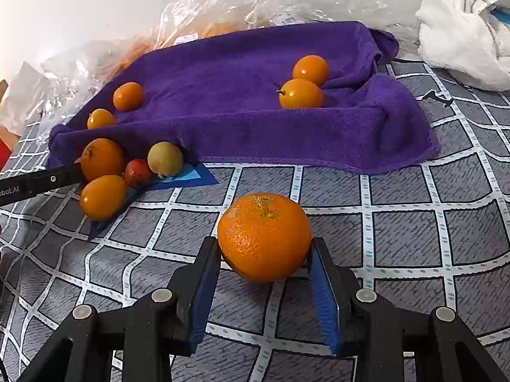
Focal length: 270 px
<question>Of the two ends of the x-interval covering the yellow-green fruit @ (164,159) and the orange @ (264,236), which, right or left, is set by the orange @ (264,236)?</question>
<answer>Right</answer>
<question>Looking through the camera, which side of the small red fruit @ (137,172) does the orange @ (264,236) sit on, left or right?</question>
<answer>Right</answer>
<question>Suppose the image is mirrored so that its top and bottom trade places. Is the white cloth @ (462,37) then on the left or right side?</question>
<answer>Right</answer>
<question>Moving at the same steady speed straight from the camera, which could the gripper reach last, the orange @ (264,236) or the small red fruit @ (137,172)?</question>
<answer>The small red fruit</answer>
